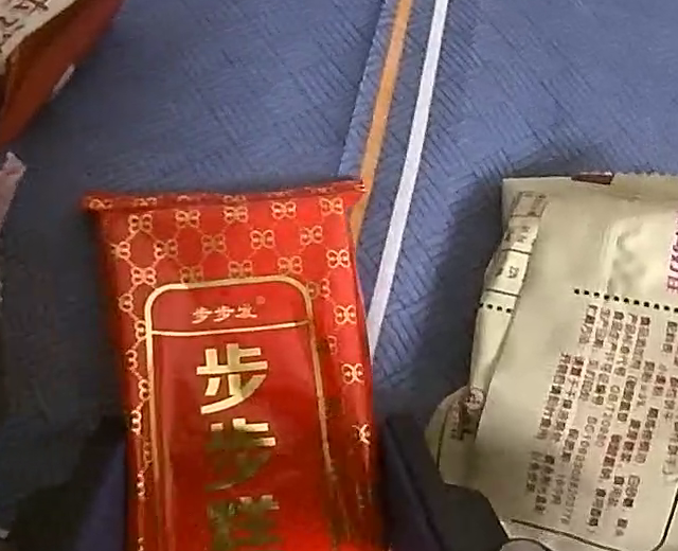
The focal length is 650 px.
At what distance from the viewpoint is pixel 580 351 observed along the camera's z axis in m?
0.111

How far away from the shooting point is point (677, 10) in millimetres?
179

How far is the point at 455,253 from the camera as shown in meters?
0.143

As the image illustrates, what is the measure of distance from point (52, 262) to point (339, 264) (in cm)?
6.4

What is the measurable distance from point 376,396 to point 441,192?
4.9cm

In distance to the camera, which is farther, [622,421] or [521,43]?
[521,43]

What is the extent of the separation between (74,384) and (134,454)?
2.6 cm

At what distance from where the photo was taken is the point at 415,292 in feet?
0.456

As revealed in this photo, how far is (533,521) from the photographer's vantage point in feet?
0.352

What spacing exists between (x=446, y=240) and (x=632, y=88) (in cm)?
7.6

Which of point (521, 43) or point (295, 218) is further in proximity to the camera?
point (521, 43)

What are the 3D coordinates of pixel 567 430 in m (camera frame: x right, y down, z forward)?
(0.040, 0.027, 0.106)

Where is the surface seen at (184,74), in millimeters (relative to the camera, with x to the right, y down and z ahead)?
(-38, -50, 154)

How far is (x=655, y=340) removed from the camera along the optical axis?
107 millimetres

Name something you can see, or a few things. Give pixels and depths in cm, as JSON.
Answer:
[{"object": "pale packet", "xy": [609, 365], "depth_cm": 10.8}]

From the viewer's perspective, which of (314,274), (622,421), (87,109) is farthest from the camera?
(87,109)

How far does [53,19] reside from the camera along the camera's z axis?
0.432ft

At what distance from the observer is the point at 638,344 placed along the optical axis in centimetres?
10.8
